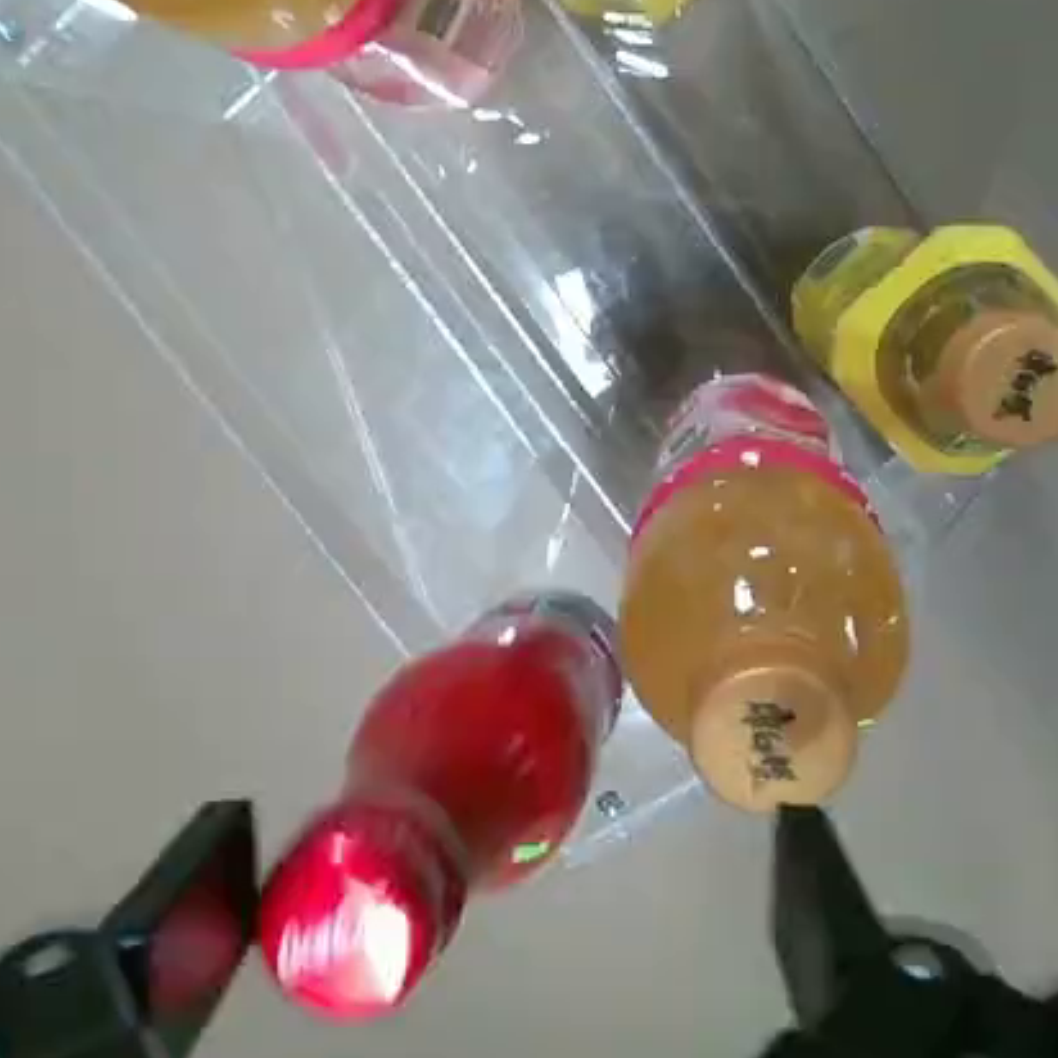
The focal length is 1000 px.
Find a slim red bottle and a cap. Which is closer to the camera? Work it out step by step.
Slim red bottle: at (476, 743), depth ≈ 17.3 cm
Cap: at (368, 892), depth ≈ 12.6 cm
Depths: 12.6 < 17.3
Closer to the camera: cap
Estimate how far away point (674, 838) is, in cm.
51.9
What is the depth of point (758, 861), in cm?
51.5
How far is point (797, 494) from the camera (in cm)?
22.9
